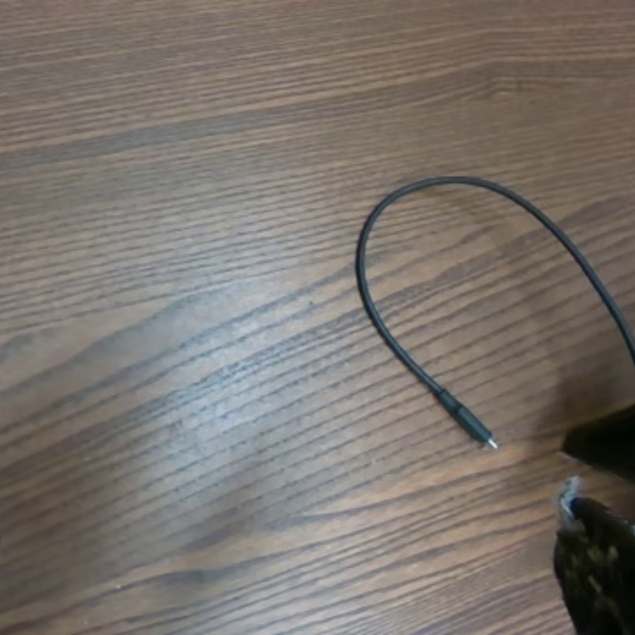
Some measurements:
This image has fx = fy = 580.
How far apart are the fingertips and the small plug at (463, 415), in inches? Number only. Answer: 9.3
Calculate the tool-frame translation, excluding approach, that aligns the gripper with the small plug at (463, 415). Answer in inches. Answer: right by 3.8, then down by 4.4
